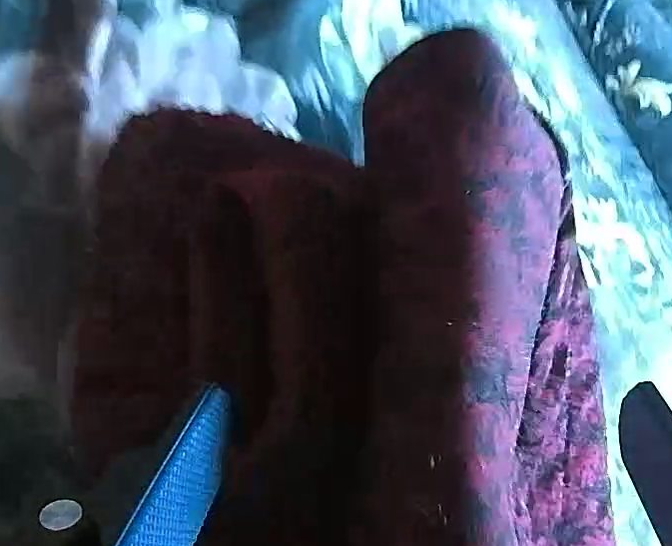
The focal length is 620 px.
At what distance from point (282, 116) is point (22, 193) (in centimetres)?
17.9

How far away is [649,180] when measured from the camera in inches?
39.94

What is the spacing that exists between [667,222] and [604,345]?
1.810 feet

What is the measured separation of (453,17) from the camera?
0.662 m

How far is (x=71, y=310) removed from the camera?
9.09 inches

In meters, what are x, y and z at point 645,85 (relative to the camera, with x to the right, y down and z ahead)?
(0.568, -0.348, 1.002)

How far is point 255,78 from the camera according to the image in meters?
0.365

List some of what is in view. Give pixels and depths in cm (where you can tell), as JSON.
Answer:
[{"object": "garment", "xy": [429, 417]}, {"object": "matching pillow", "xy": [639, 8], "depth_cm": 102.0}]

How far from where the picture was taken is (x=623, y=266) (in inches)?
26.97

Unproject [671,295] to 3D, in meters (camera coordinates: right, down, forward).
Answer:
(0.466, 0.038, 0.772)

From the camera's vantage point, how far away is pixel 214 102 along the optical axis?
33.2 centimetres

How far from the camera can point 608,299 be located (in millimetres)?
607

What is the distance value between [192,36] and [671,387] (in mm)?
633

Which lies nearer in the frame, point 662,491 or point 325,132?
point 662,491

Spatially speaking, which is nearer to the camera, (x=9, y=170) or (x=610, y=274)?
(x=9, y=170)

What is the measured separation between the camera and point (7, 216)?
0.229 meters

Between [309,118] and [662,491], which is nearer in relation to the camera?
[662,491]
